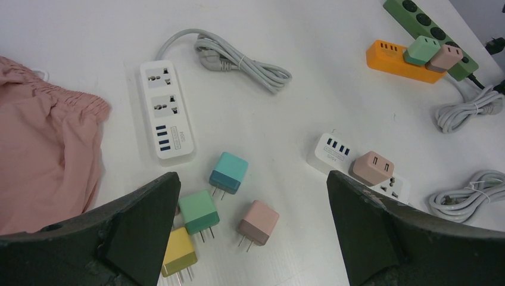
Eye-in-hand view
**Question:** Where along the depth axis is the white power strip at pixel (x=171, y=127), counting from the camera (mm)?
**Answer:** 349 millimeters

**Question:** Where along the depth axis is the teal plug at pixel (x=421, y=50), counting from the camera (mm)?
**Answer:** 472 millimeters

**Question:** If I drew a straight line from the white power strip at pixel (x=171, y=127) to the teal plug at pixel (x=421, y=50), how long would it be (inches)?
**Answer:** 18.3 inches

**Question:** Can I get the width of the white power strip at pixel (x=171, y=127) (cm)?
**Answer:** 5.0 centimeters

